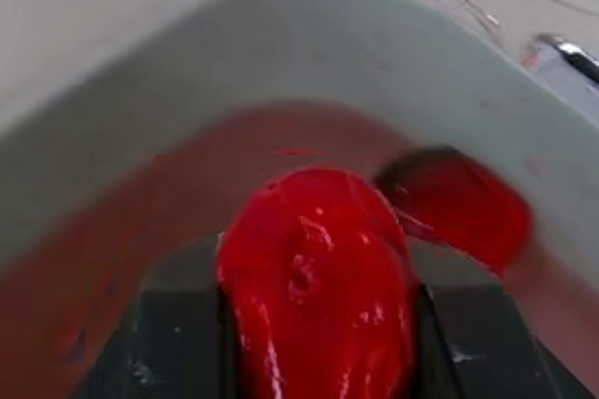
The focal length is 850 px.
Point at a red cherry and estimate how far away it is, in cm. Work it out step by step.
Position in the image: (314, 271)
Endpoints: (242, 355), (413, 336)
Size in the image = √((413 − 242)² + (355 − 336)²) = 172 px
Physical size ≈ 1.5 cm
Distance from the camera = focal length × physical size ÷ size in the image = 850 × 1.5 ÷ 172 = 7.4 cm
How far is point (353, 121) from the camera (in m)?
0.193
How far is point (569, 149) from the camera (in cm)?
16.5
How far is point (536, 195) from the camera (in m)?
0.174
